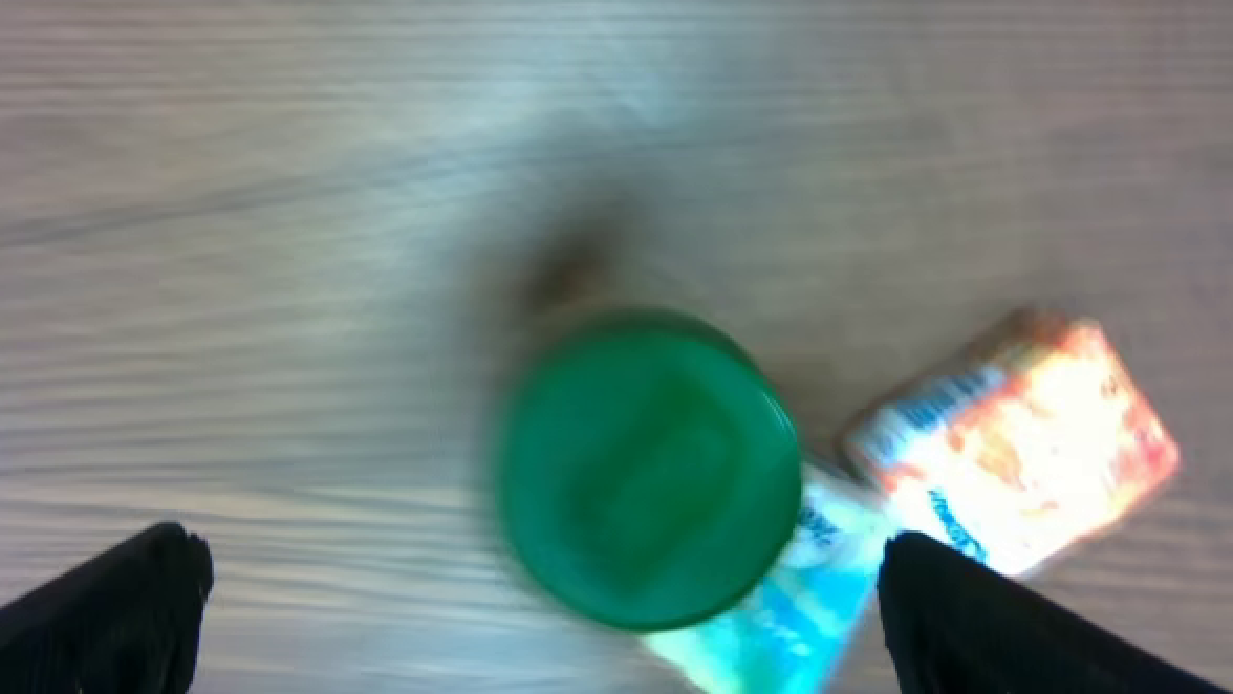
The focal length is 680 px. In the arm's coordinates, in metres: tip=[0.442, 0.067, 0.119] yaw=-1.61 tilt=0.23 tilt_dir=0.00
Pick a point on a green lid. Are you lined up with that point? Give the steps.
Green lid: at (651, 470)
Spot straight below the gripper: (557, 452)
Error right in the image ≈ 0.018 m
Error up in the image ≈ -0.002 m
Image right, in the arm's axes = (cos(yaw), sin(yaw)) = (cos(-1.61), sin(-1.61)) = (-0.039, -0.999)
Image up, in the arm's axes = (-sin(yaw), cos(yaw)) = (0.999, -0.039)
Move = error right × image right + error up × image up = 0.018 × (-0.039, -0.999) + (-0.002) × (0.999, -0.039) = (-0.003, -0.018) m
New position = tip + move = (0.442, 0.067) + (-0.003, -0.018) = (0.439, 0.049) m
Distance to move = √((-0.003)² + (-0.018)²) = 0.018 m
Lined up (within 0.02 m)? 0.018 < 0.02, so yes
